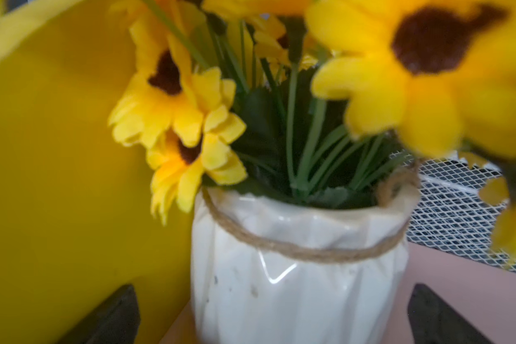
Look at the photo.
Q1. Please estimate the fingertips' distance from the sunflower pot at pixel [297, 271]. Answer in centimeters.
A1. The fingertips are 2.3 centimeters from the sunflower pot at pixel [297, 271].

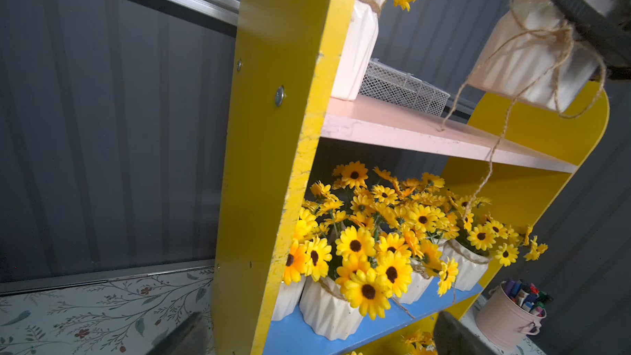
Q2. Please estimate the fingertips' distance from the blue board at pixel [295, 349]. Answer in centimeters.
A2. The fingertips are 22.5 centimeters from the blue board at pixel [295, 349].

